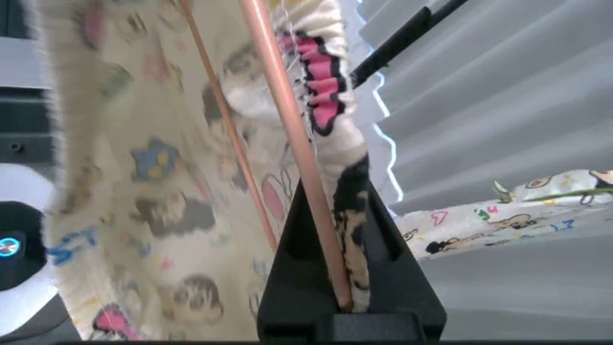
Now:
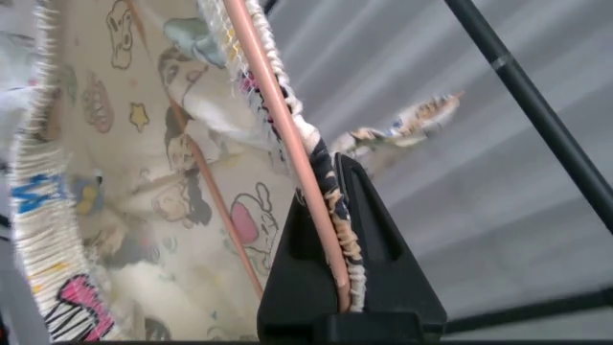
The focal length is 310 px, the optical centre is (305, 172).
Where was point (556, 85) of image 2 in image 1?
out of view
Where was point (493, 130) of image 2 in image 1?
out of view
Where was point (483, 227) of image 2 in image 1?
out of view
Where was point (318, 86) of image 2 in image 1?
[481, 83]
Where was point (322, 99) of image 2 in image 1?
[482, 99]
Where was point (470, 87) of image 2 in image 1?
out of view
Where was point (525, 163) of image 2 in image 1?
out of view
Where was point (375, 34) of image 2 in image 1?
[589, 31]
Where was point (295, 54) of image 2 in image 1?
[462, 41]
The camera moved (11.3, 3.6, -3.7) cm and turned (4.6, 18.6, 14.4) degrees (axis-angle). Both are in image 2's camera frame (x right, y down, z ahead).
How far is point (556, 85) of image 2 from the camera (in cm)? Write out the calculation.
Match in image 1: out of view, so can't triangulate
Depth by eye ≈ 79.9 cm
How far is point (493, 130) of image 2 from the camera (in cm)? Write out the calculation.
Match in image 1: out of view, so can't triangulate
Depth by eye ≈ 90.5 cm
